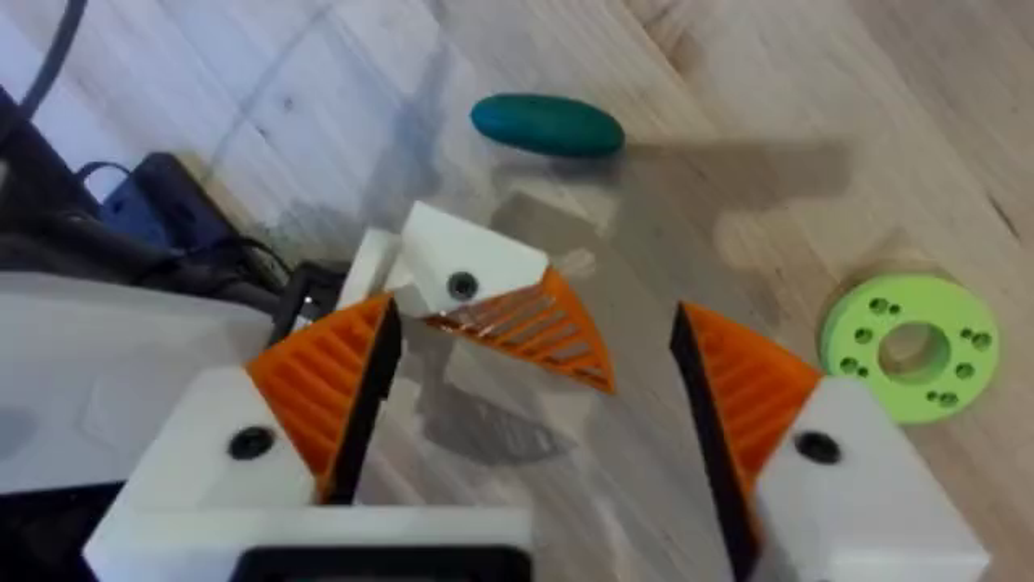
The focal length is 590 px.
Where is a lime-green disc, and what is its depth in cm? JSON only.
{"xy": [924, 393], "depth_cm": 33.9}
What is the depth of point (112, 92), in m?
0.401
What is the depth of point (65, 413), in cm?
15.7
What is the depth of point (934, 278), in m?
0.329
